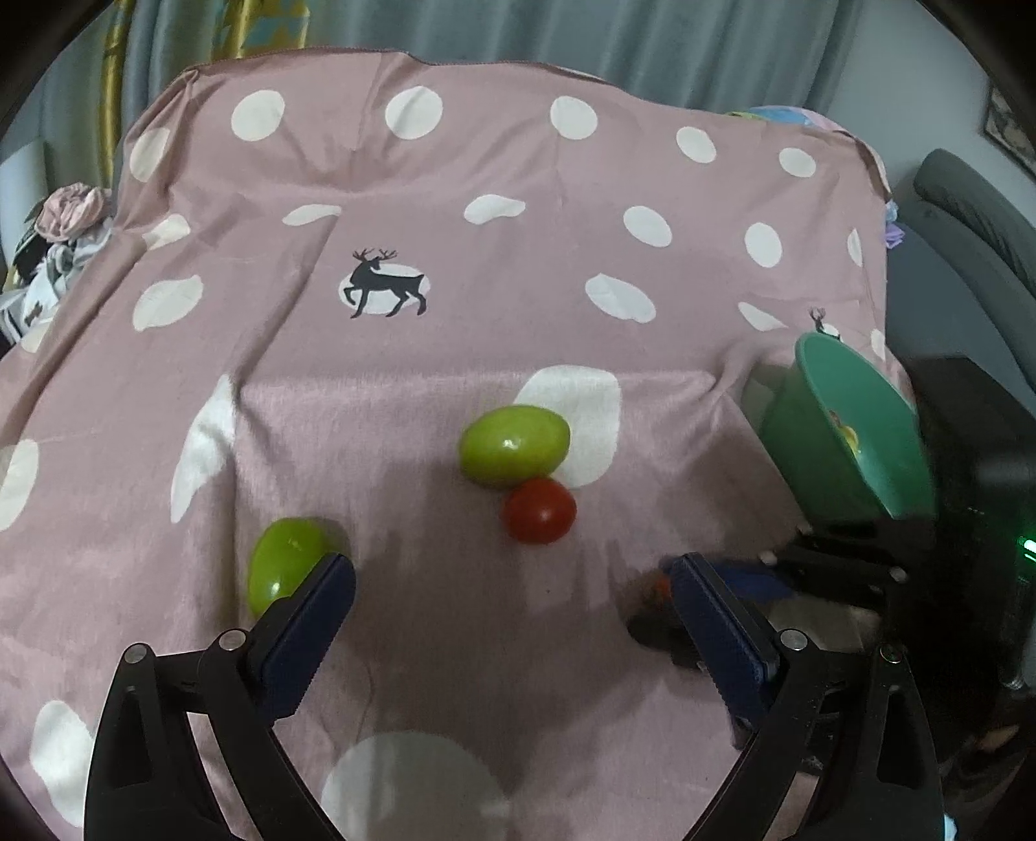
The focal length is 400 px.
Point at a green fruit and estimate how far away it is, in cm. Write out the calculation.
Position in the image: (512, 445)
Edges: (460, 462), (568, 428)
Span in the image = √((568 − 460)² + (462 − 428)²) = 113 px
Real span ≈ 5.1 cm
Depth = focal length × real span / span in the image = 400 × 5.1 / 113 = 18.1 cm
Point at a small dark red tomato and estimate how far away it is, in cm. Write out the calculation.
Position in the image: (537, 512)
Edges: (513, 538), (564, 487)
Span in the image = √((564 − 513)² + (538 − 487)²) = 72 px
Real span ≈ 3.0 cm
Depth = focal length × real span / span in the image = 400 × 3.0 / 72 = 16.7 cm
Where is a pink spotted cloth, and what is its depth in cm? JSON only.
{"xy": [613, 255], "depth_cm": 37.9}
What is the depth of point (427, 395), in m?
0.182
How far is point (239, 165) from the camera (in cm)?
29.2
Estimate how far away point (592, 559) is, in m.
0.174
